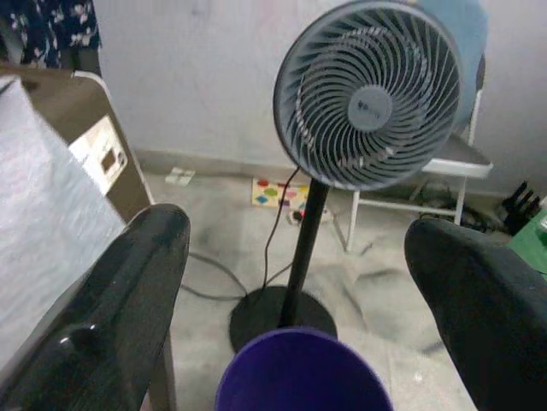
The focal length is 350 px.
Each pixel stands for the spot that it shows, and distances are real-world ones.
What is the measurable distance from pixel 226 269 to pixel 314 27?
2.612 ft

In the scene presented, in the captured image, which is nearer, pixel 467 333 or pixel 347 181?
pixel 467 333

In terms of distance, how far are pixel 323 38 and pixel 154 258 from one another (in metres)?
0.450

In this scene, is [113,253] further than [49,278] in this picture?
No

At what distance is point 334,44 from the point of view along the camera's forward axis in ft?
1.486

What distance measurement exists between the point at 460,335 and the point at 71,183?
22.1 cm

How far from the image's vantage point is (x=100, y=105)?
0.319 metres

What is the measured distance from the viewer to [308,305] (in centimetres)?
100.3

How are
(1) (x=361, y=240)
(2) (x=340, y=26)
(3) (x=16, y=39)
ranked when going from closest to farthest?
(2) (x=340, y=26) → (3) (x=16, y=39) → (1) (x=361, y=240)

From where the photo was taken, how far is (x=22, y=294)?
0.521ft

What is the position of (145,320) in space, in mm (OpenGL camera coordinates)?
(-26, -23, -70)

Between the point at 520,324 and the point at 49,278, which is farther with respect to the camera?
the point at 49,278

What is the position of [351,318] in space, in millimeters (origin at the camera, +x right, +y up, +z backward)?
(224, -326, -1018)

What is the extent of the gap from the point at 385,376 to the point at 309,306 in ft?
0.861

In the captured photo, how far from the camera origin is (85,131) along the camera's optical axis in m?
0.291

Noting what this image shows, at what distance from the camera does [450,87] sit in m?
0.473

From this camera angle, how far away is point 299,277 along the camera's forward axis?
0.818 m

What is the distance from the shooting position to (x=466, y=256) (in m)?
0.075

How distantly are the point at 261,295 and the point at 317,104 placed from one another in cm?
66.0

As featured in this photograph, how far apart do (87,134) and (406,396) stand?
920mm

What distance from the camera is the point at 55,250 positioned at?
178 millimetres

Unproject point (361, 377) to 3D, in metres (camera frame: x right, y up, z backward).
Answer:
(0.146, -0.287, -0.590)

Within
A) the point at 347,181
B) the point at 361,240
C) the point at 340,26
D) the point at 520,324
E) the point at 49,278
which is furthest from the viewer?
the point at 361,240
